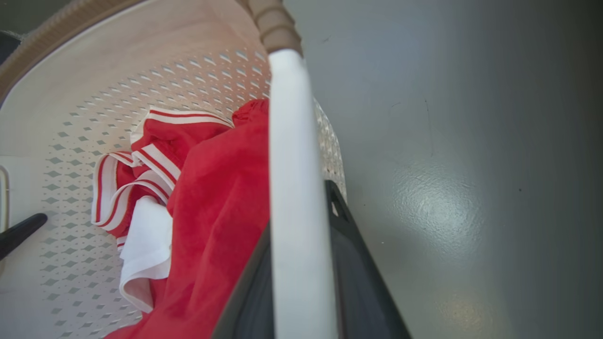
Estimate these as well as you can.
The surface at column 159, row 155 is at a depth of 194 mm.
The camera sees the surface at column 47, row 237 at a depth of 187 mm.
The distance from the surface at column 57, row 168 to the surface at column 47, row 237 is 60 mm.
In this image, the depth of the surface at column 57, row 168 is roughly 193 mm.
